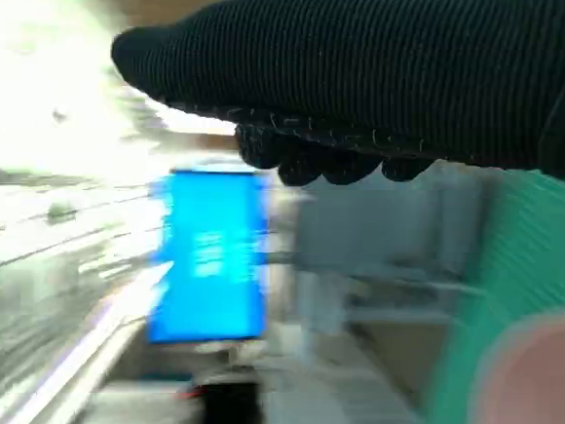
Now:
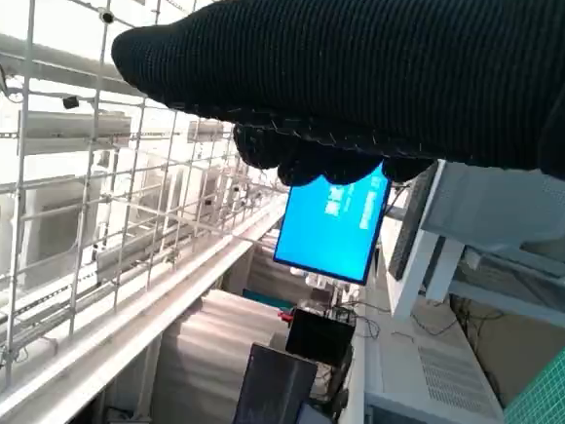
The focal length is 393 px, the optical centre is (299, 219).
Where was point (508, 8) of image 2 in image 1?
on the gripper
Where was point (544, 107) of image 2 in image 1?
on the gripper
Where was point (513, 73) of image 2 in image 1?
on the gripper
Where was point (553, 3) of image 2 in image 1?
on the gripper
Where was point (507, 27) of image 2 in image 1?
on the gripper
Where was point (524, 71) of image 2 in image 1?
on the gripper
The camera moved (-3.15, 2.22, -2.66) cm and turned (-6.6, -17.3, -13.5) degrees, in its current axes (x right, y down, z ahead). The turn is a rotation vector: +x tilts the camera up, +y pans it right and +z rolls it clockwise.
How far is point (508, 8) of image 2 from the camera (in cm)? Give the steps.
Match in image 1: it moves with the camera, so can't triangulate
Depth by eye ≈ 5.2 cm
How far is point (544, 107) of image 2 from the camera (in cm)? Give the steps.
Match in image 1: it moves with the camera, so can't triangulate
Depth by eye ≈ 5.2 cm
